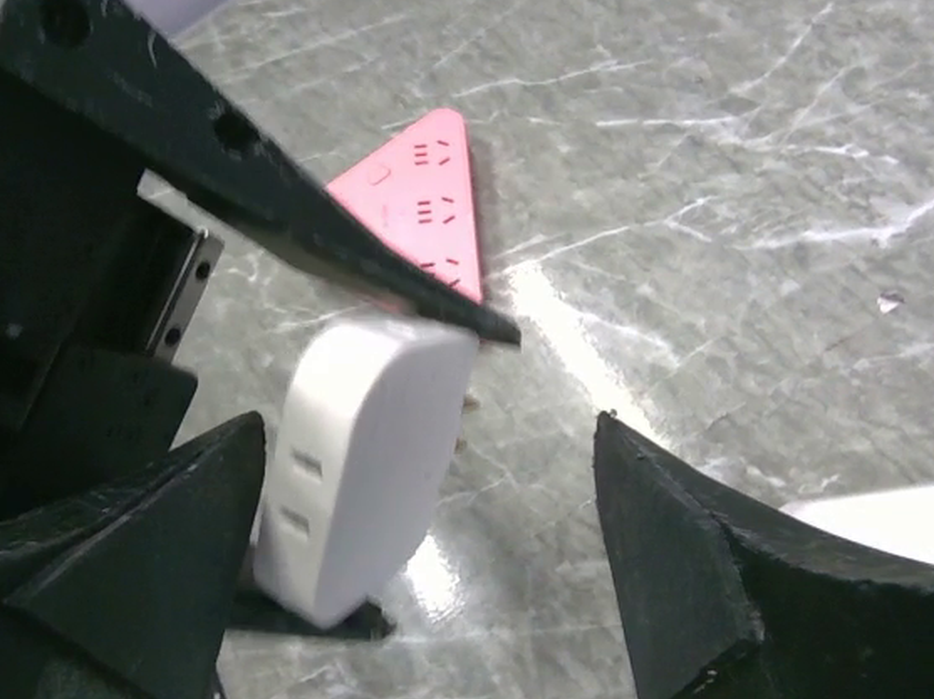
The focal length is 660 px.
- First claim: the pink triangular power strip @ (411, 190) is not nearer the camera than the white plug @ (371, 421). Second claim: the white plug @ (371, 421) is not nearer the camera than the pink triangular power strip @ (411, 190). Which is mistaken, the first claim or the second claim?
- The second claim
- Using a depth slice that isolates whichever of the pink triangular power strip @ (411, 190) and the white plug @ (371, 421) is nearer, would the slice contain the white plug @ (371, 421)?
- Yes
